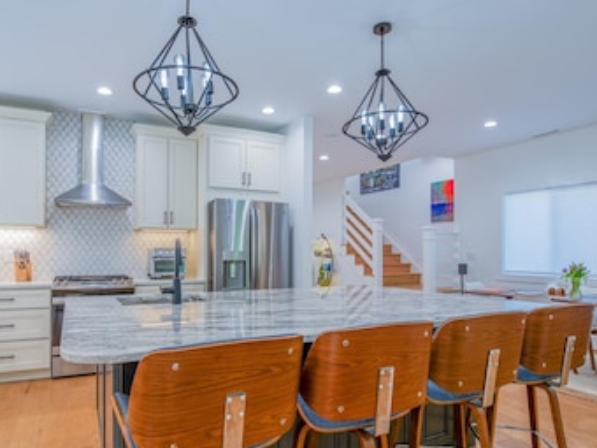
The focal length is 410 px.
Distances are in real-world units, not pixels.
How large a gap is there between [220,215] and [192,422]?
3198mm

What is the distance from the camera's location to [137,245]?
174 inches

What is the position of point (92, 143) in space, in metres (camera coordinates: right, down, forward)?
(-2.14, -0.81, 4.05)

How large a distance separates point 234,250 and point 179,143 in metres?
1.34

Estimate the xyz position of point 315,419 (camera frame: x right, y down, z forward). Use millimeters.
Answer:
(48, 685, 1412)

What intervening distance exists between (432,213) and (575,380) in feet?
14.5

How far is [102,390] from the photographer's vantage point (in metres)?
1.86

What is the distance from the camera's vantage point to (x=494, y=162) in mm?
6379

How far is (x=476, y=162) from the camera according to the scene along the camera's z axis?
6594 mm

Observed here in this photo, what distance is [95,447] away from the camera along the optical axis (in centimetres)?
232

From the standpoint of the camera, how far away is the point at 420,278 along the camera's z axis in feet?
26.6

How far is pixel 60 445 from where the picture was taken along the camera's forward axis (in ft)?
7.59

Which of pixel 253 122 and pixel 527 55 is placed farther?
pixel 253 122

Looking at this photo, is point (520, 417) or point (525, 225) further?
point (525, 225)

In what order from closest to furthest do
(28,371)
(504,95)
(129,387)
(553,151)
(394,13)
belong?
(129,387) → (394,13) → (28,371) → (504,95) → (553,151)

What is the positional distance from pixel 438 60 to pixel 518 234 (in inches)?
141

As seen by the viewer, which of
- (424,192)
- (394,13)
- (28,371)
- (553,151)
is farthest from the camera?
(424,192)

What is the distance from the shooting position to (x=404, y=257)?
8.42 m

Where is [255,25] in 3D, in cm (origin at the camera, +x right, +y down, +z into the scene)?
(-31, -128, 278)

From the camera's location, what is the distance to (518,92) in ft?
13.8

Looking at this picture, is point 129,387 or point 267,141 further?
point 267,141

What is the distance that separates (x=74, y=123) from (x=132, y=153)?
0.65 meters

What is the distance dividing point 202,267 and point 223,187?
2.97ft
